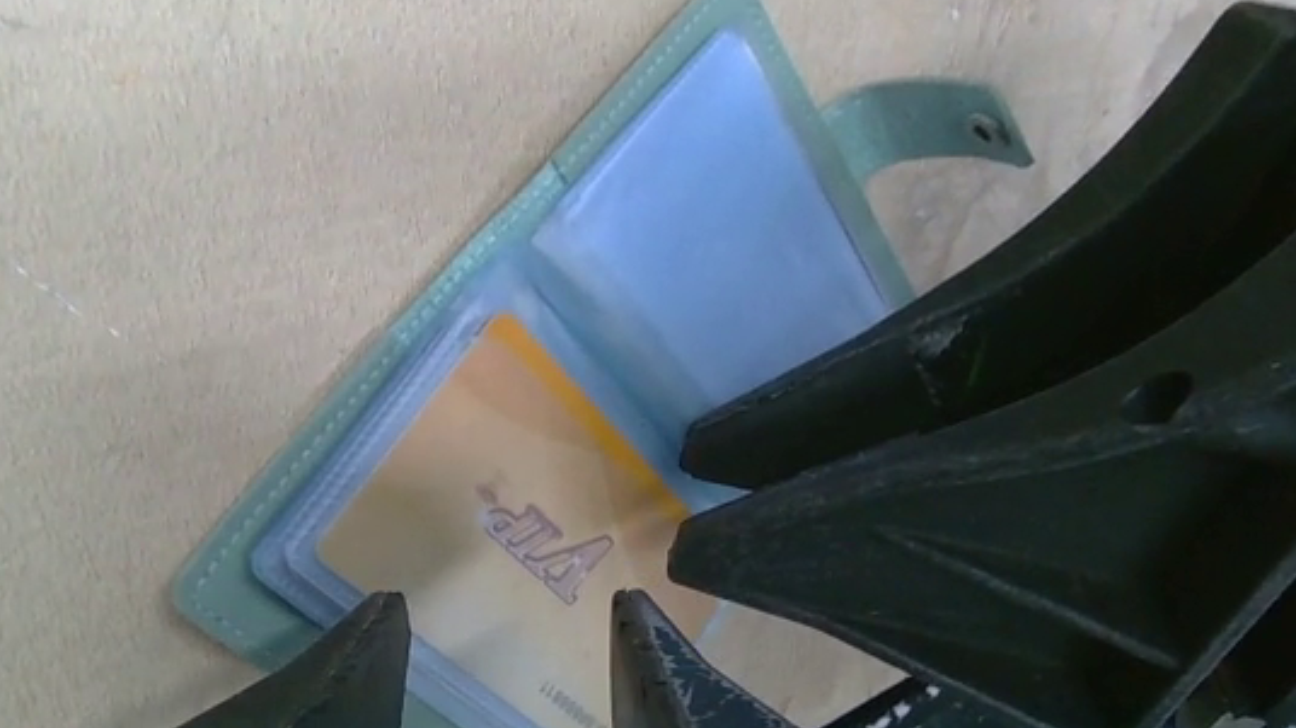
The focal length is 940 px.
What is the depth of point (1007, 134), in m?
0.249
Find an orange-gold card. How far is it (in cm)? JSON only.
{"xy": [511, 511], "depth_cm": 18.5}
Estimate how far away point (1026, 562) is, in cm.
15.0
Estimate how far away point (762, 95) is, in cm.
19.6
